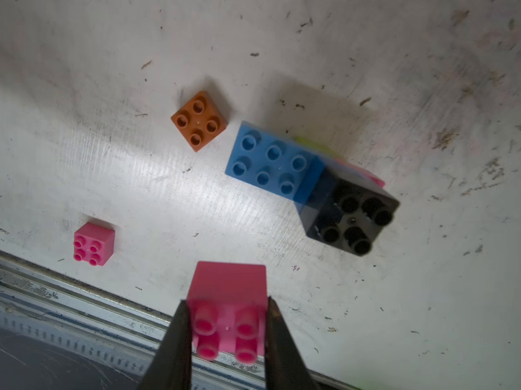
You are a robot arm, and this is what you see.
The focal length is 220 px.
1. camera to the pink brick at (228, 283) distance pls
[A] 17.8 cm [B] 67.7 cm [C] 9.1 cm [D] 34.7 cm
[C]
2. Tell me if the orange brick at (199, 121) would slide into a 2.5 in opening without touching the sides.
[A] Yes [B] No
[A]
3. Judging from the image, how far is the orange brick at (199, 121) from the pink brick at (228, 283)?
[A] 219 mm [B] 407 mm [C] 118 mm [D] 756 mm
[C]
